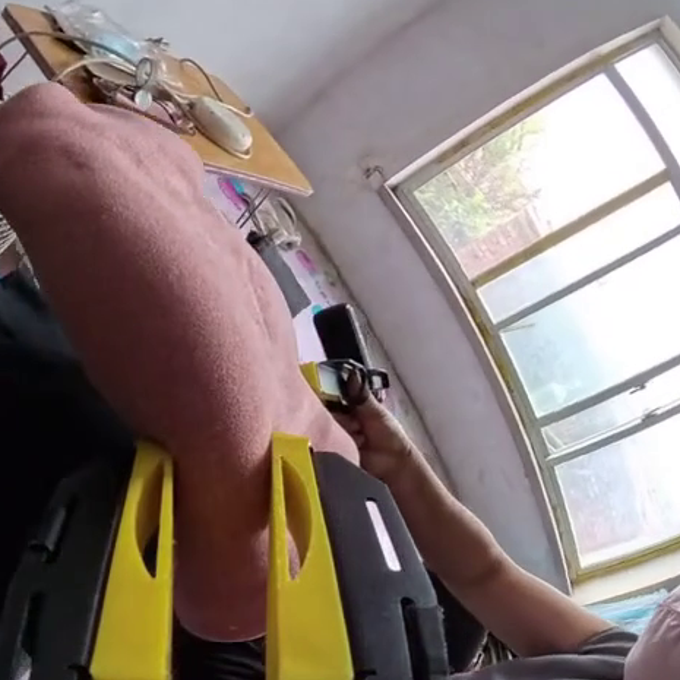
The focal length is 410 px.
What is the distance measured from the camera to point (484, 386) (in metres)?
2.694

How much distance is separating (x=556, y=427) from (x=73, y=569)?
325.3cm

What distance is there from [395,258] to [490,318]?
69.9 cm

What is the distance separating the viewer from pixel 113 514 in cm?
7.5

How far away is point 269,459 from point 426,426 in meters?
2.953

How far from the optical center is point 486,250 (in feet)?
9.030

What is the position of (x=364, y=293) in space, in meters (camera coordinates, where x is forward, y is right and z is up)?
(2.844, 0.172, 0.315)

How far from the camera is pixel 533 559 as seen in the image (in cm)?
278.1

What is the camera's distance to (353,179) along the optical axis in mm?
2721

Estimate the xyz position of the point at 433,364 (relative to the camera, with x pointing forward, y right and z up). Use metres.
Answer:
(2.790, 0.627, -0.146)

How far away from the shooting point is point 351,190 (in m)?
2.738

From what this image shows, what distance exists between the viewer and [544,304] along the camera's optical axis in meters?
2.716

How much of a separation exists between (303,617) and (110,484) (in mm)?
56

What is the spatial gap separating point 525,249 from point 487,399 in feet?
3.274

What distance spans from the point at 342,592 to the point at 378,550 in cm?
1.4

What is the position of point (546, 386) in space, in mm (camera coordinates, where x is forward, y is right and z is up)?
(2837, 1483, -254)

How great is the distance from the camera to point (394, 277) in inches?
108.52

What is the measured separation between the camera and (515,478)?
2733 mm

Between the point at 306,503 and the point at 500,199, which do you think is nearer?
the point at 306,503
